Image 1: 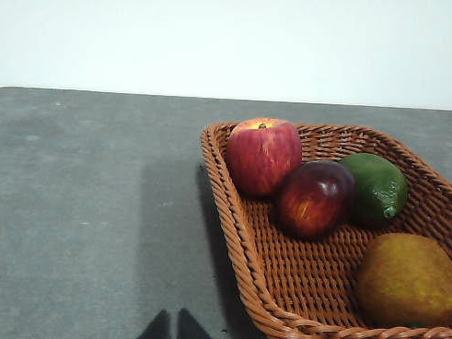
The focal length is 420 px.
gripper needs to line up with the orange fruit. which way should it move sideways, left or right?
Right
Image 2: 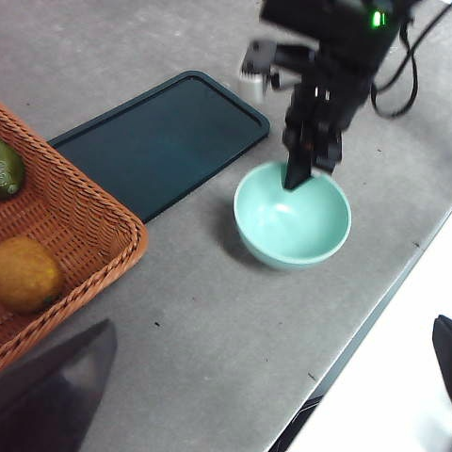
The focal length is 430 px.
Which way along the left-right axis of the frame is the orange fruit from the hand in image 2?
Left
